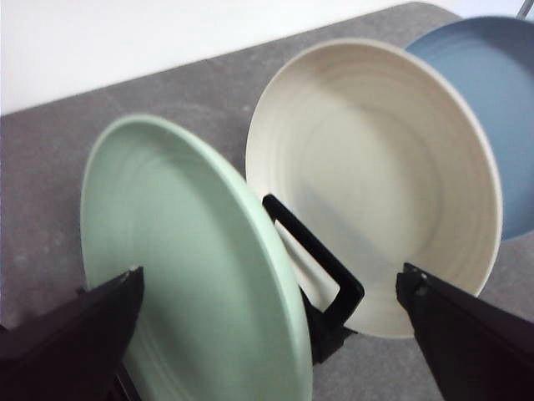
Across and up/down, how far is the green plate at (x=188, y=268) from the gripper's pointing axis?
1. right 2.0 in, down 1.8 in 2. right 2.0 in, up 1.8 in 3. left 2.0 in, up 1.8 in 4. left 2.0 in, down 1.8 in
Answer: 4
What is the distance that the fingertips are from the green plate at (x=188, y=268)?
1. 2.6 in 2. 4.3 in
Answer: 2
